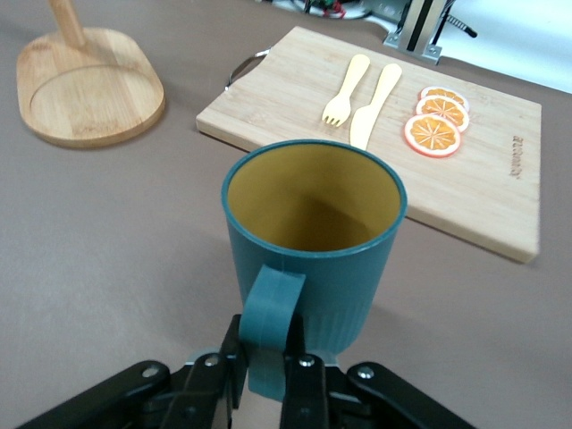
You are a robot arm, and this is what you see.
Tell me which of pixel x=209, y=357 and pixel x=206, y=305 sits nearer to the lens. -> pixel x=209, y=357
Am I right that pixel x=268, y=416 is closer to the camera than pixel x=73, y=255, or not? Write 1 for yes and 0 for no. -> 1
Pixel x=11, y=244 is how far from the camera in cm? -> 25.9
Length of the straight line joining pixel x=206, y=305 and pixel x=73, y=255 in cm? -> 10.9
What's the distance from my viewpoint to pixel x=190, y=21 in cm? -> 49.5
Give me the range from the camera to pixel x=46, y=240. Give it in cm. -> 26.4
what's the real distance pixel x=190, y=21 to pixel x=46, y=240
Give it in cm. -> 38.3
